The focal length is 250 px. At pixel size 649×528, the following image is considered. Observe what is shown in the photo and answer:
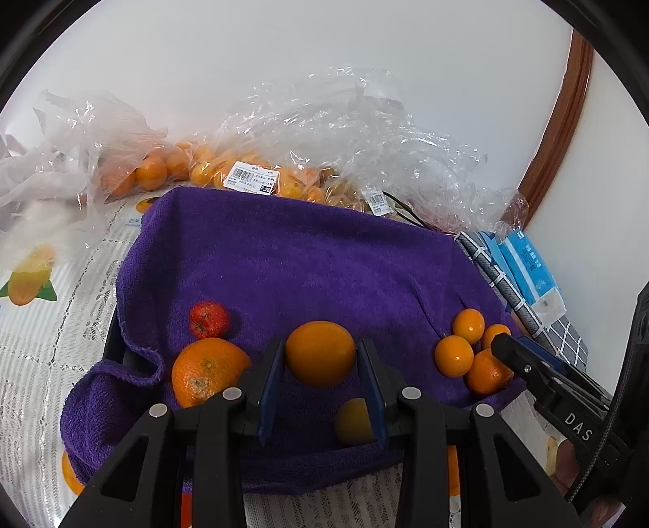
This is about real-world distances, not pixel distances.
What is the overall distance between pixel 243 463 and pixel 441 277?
0.815 ft

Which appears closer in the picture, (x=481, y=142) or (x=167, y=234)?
(x=167, y=234)

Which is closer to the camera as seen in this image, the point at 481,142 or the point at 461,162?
the point at 461,162

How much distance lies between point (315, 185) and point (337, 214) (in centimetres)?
7.3

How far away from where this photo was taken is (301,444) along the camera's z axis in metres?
0.105

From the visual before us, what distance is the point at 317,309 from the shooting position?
17.9 centimetres

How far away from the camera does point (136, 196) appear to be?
0.699 feet

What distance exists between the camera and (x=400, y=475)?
0.344ft

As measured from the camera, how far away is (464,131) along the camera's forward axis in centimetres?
38.3

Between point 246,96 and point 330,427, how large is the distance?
0.374 metres

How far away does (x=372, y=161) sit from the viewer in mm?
333

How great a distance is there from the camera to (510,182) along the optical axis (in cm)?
48.5

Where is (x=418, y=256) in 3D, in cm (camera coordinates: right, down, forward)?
(10.8, -0.9, 27.4)

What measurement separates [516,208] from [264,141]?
0.526 meters

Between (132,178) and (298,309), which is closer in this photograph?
(298,309)

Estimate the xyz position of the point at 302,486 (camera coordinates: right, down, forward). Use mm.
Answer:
(-9, 97, 78)

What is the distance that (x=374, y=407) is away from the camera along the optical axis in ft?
0.252

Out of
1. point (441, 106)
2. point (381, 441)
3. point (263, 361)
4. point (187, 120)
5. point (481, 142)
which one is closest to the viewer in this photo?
point (381, 441)

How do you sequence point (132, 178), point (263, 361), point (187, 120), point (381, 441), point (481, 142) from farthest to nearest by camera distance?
1. point (481, 142)
2. point (187, 120)
3. point (132, 178)
4. point (263, 361)
5. point (381, 441)

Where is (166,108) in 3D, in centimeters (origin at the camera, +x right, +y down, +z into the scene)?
(-22.1, -22.6, 25.2)

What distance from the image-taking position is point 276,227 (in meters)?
0.223

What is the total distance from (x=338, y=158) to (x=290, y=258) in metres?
0.182

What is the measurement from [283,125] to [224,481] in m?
0.352
